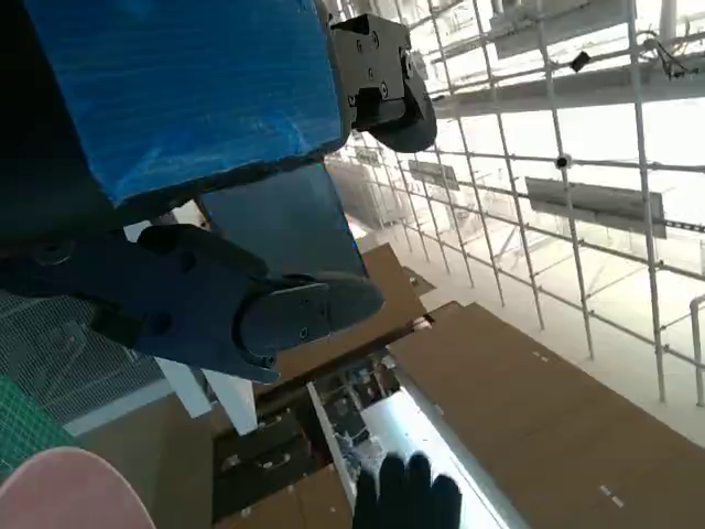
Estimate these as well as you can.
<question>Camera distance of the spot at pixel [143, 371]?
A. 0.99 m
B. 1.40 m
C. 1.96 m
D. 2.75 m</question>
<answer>B</answer>
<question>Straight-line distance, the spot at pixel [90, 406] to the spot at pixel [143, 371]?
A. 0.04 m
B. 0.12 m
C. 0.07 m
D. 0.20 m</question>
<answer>D</answer>
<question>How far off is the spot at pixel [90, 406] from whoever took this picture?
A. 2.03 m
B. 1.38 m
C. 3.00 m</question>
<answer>B</answer>
